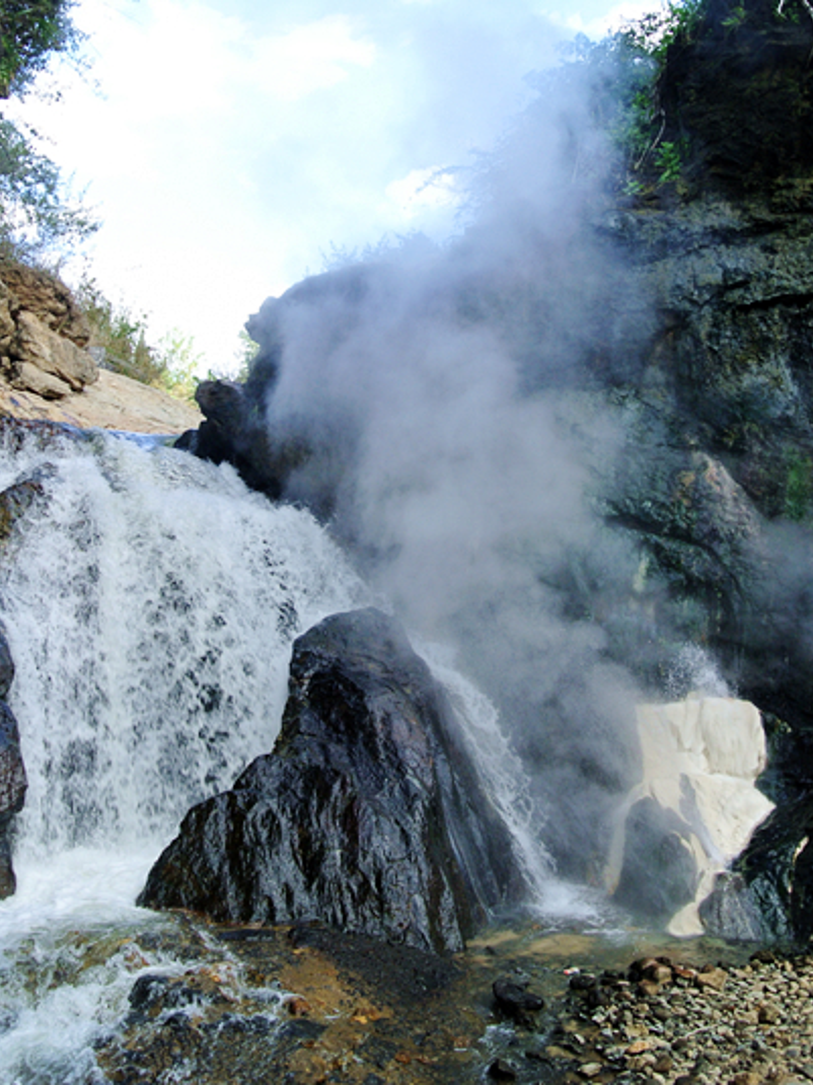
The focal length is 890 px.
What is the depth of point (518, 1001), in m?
4.336
